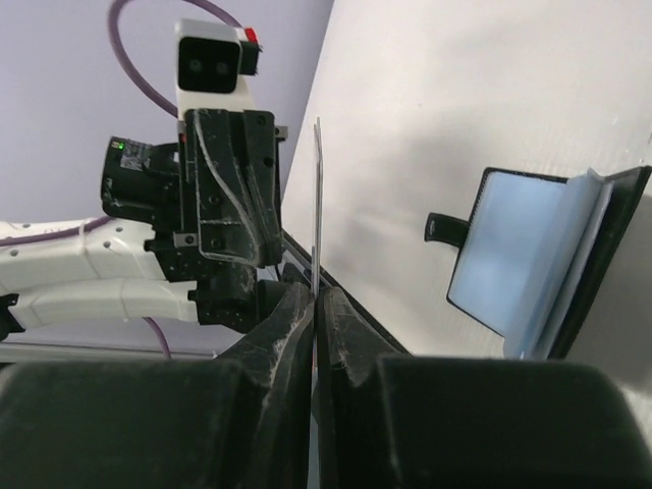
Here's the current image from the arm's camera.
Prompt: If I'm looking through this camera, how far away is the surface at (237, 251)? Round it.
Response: Around 24 centimetres.

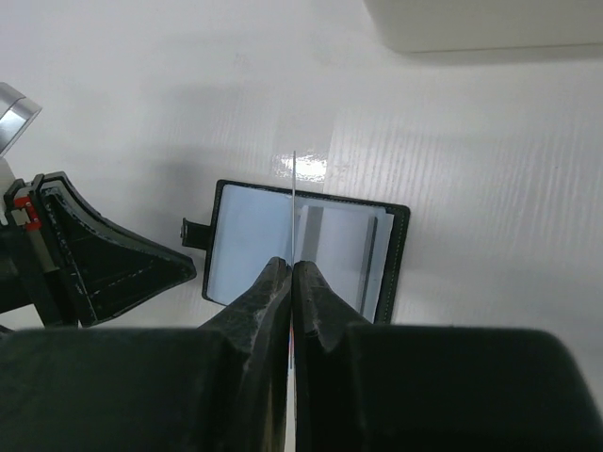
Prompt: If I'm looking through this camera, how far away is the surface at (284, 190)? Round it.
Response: Around 29 centimetres.

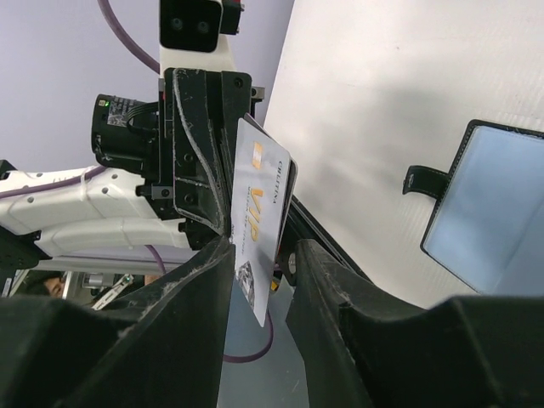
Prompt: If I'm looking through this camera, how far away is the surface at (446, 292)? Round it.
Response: Around 23 centimetres.

